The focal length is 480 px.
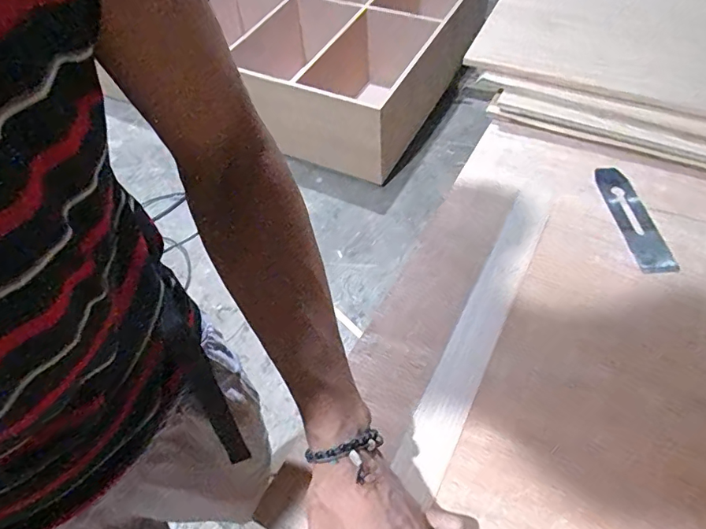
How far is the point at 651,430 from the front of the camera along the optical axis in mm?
464

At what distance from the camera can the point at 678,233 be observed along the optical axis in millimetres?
604

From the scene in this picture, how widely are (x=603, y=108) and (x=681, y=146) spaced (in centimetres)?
11.6

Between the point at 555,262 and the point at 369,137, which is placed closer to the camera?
the point at 555,262

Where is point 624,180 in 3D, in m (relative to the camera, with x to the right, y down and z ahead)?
(0.371, -0.115, 0.657)

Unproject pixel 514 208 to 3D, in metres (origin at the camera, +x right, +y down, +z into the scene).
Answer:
(0.213, -0.074, 0.634)

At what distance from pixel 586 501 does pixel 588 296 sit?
0.23m

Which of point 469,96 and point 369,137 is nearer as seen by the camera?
point 369,137

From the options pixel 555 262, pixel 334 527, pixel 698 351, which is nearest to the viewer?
pixel 334 527

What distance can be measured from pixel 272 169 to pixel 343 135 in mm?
1614

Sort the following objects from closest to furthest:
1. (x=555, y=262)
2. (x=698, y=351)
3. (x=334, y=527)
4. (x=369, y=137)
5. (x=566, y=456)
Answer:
(x=334, y=527) < (x=566, y=456) < (x=698, y=351) < (x=555, y=262) < (x=369, y=137)

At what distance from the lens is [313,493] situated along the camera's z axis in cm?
36.1

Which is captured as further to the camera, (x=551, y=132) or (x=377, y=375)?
(x=551, y=132)

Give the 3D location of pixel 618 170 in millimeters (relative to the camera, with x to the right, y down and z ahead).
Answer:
(369, -131, 667)

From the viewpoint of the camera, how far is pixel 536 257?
0.59 m

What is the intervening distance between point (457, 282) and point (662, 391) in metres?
0.23

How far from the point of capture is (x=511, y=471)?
0.43 meters

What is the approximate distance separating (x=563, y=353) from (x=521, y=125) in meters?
0.39

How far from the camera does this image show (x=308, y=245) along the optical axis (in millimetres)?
378

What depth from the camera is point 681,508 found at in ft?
1.38

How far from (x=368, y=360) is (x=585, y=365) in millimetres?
228

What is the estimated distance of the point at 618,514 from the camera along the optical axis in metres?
0.41

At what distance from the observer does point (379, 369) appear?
49.9 cm
